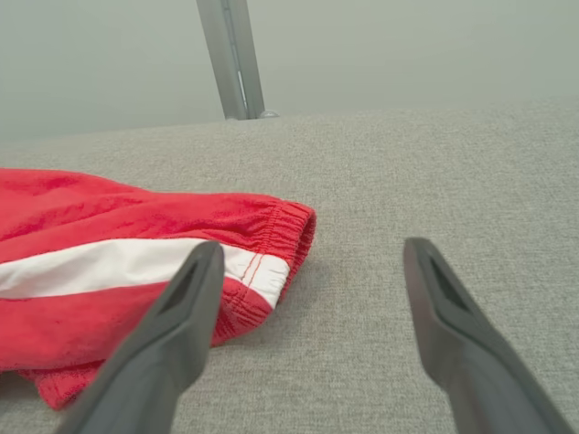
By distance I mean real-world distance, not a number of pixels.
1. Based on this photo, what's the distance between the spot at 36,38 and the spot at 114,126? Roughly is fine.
7 inches
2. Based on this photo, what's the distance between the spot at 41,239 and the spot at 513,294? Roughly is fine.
9 inches
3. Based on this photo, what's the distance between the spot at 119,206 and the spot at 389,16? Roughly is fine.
22 inches
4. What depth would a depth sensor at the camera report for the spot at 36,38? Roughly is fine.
29 inches
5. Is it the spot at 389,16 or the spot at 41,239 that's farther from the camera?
the spot at 389,16
